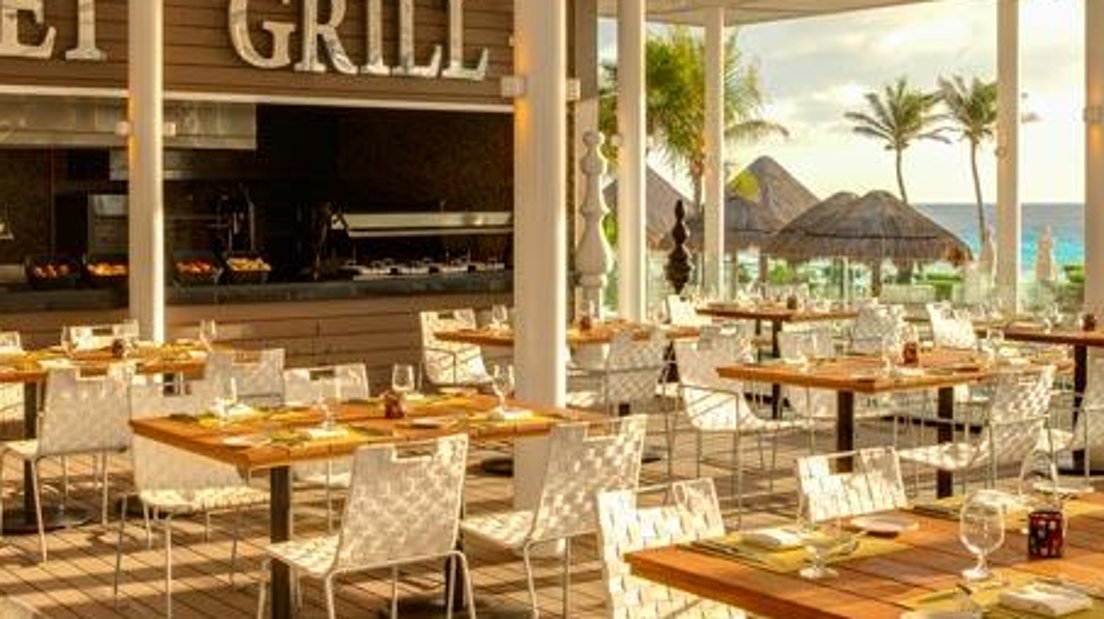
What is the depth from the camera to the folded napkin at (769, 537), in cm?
371.9
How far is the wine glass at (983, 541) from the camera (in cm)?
330.1
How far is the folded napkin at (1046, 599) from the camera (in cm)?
320.1
